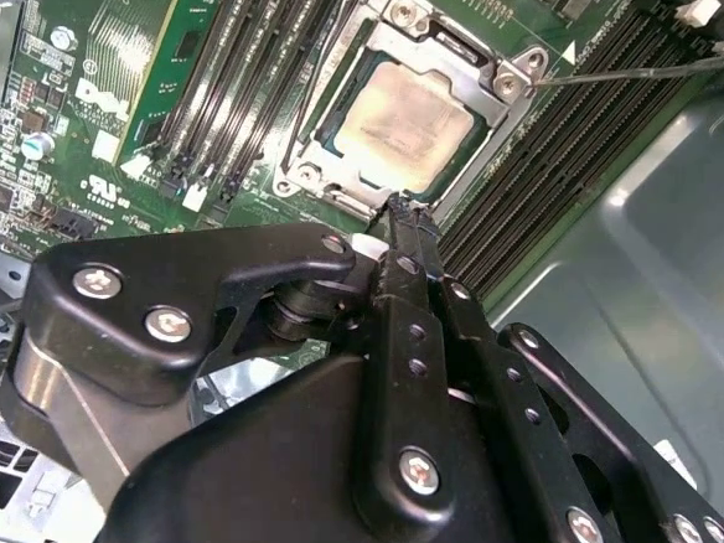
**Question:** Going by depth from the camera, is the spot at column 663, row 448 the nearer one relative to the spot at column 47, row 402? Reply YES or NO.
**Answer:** NO

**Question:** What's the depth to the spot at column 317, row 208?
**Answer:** 21.3cm

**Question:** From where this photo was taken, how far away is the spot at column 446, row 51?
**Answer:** 17.1cm

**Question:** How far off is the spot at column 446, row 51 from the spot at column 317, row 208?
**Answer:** 8.2cm

